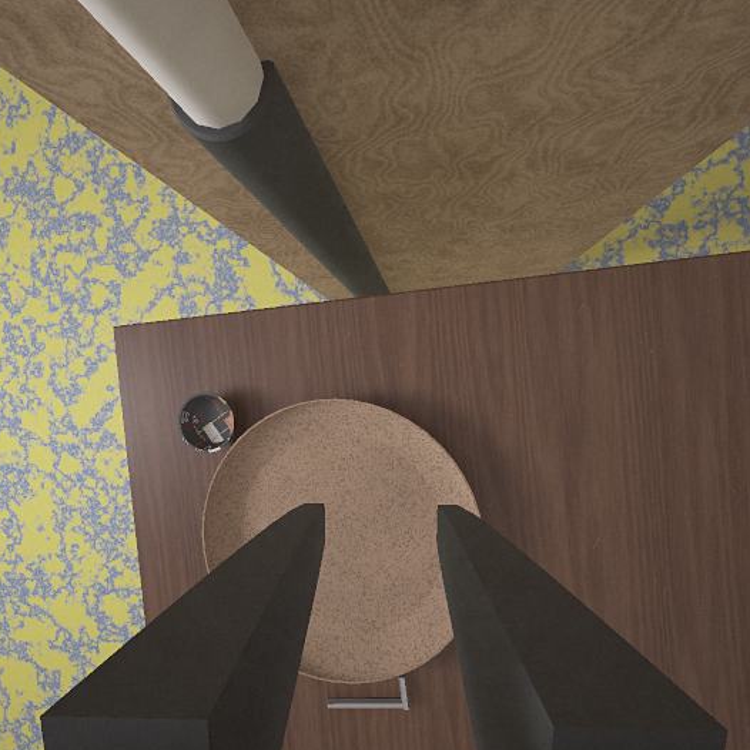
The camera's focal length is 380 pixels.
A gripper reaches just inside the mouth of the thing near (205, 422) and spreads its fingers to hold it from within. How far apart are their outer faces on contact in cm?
4.6
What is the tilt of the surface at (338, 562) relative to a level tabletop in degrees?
0
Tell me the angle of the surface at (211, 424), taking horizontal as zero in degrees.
0
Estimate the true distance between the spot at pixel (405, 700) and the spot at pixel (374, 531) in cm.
14.1
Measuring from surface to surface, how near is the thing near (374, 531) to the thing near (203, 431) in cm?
0.7
